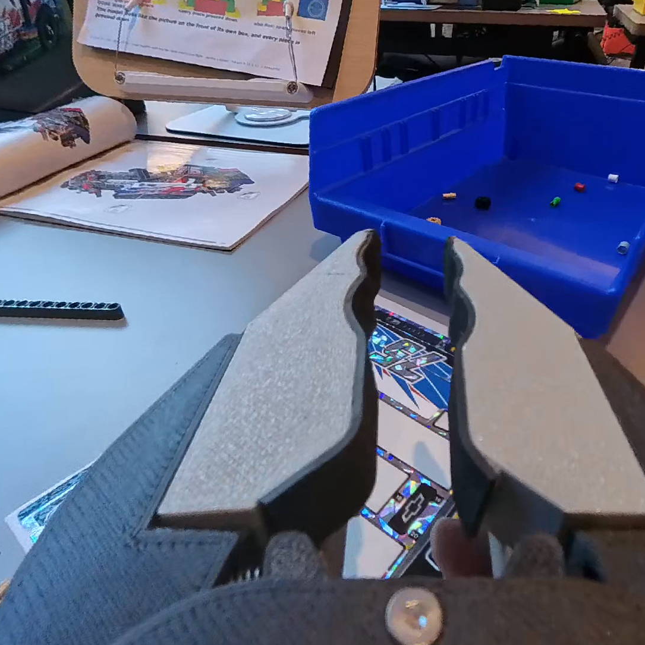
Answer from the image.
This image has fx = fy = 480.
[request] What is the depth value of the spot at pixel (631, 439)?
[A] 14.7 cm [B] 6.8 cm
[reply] B
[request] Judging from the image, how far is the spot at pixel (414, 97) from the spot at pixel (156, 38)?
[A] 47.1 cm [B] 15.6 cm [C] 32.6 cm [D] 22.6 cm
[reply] C
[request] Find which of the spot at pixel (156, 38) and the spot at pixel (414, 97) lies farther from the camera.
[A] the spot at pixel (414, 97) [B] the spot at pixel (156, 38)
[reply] B
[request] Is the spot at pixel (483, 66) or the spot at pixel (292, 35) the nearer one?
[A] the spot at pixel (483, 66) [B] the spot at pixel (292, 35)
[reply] A
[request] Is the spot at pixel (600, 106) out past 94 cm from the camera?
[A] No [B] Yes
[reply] A
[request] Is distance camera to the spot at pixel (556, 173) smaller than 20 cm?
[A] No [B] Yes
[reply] A
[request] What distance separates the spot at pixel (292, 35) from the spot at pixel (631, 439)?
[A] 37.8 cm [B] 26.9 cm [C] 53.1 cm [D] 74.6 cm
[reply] C
